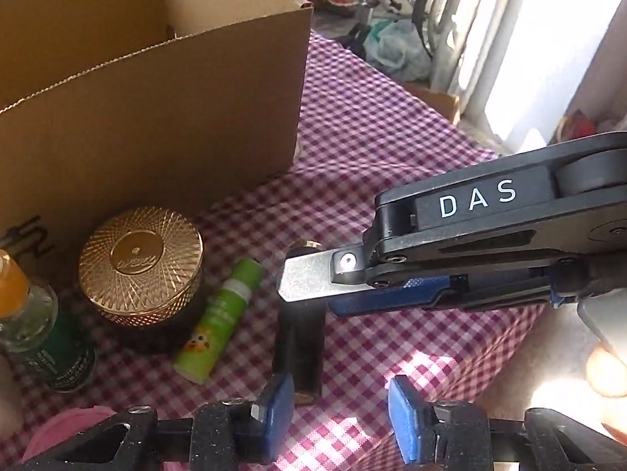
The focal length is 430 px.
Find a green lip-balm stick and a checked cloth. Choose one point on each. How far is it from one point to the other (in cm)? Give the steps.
Green lip-balm stick: at (221, 321), depth ≈ 18.0 cm
Checked cloth: at (386, 135), depth ≈ 29.5 cm
Difference in the image plane ≈ 14.8 cm
Depth difference = 29.5 - 18.0 = 11.5 cm
Straight-line distance = sqrt(difference in the image plane^2 + depth difference^2) = sqrt(14.8^2 + 11.5^2) = 18.7 cm
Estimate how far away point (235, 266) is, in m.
0.20
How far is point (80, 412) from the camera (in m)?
0.15
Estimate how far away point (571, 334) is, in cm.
24.4
